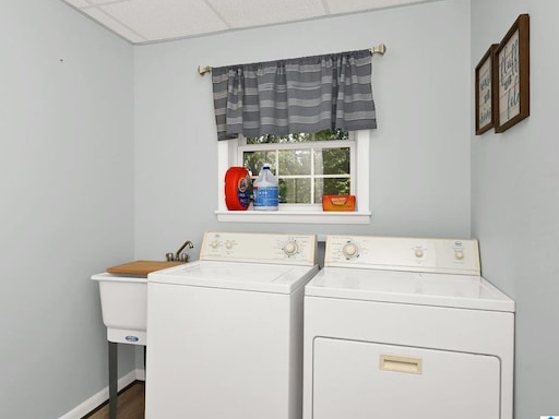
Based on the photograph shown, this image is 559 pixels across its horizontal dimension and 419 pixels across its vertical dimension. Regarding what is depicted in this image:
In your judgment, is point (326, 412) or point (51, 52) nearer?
point (326, 412)

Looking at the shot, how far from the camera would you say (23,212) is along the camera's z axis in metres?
1.87

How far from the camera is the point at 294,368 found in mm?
1668

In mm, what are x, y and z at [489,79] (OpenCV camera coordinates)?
(910, -567, 1741)

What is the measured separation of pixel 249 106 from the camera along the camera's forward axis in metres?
2.46

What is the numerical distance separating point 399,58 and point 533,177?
130cm

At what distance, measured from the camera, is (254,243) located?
2.27 meters

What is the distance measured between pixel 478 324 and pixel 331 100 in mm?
1440

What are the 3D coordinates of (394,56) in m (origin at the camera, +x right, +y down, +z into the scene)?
(0.66, -0.89, 2.29)

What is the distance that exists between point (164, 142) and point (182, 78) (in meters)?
0.46

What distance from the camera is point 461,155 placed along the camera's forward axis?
2.20m

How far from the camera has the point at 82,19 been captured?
2.25 meters

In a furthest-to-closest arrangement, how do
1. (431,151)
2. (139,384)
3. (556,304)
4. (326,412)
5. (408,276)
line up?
1. (139,384)
2. (431,151)
3. (408,276)
4. (326,412)
5. (556,304)

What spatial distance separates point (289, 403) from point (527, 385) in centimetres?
86

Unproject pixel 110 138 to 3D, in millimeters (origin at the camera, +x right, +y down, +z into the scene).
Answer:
(-1103, -467, 2493)

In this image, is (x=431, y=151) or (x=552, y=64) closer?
(x=552, y=64)

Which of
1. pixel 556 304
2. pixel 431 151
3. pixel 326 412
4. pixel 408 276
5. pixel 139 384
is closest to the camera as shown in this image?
pixel 556 304

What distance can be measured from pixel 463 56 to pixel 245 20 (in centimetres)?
128

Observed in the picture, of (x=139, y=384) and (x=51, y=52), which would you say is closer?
(x=51, y=52)

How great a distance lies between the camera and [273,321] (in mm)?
1623

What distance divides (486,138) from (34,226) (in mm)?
2244

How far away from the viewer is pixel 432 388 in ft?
4.90

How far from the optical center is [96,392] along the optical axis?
7.73ft
